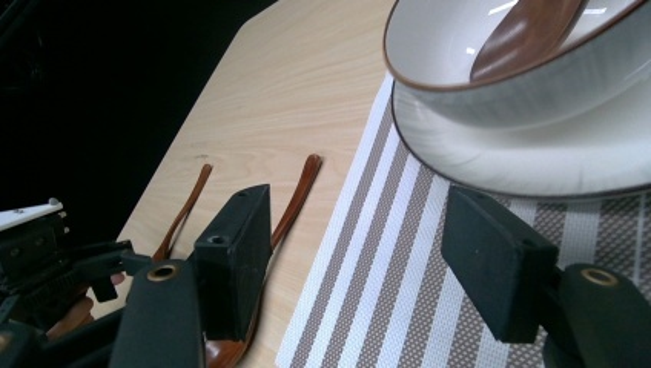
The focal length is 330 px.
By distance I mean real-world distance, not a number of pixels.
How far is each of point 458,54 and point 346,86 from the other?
0.488ft

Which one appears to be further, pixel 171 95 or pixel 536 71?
pixel 171 95

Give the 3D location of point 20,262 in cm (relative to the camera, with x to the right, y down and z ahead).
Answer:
(-26.1, 6.8, 28.5)

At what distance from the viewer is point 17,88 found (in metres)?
0.915

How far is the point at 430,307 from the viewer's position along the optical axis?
162mm

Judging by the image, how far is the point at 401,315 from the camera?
6.72 inches

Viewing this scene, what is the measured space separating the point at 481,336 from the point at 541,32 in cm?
13.2

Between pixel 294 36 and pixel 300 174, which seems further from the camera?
pixel 294 36

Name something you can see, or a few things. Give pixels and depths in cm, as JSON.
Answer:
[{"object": "white plate", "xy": [538, 151], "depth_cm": 15.7}, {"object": "striped placemat", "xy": [384, 269], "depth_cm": 19.0}, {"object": "wooden fork", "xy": [530, 29], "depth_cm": 14.4}]

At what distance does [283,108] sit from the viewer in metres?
0.379

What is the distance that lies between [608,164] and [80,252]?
1.356 ft

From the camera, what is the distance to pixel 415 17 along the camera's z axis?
170 mm

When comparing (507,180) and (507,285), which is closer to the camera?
(507,285)

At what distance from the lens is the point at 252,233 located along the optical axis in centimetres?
8.3

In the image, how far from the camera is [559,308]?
2.40 inches

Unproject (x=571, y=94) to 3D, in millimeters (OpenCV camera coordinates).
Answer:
(81, -29, 109)

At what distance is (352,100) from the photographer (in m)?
0.294

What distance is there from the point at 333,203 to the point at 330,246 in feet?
0.112
